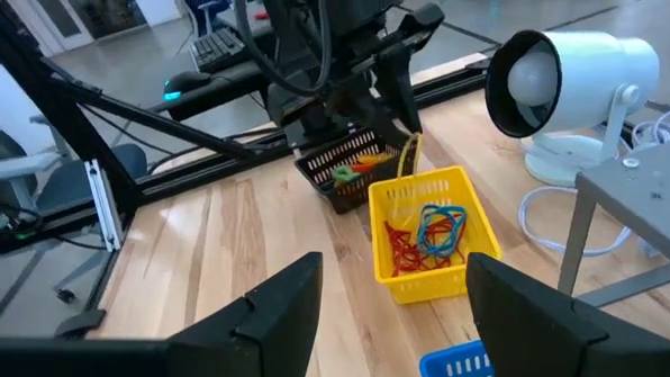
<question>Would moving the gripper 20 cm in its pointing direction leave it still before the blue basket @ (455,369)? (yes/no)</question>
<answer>No.</answer>
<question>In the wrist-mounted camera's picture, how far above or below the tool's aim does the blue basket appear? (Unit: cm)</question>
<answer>15.3 down</answer>
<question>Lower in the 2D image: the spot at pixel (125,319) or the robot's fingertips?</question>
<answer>The spot at pixel (125,319).</answer>
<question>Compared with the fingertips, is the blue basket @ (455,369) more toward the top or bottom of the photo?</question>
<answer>Bottom.</answer>
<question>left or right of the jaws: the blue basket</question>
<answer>right</answer>
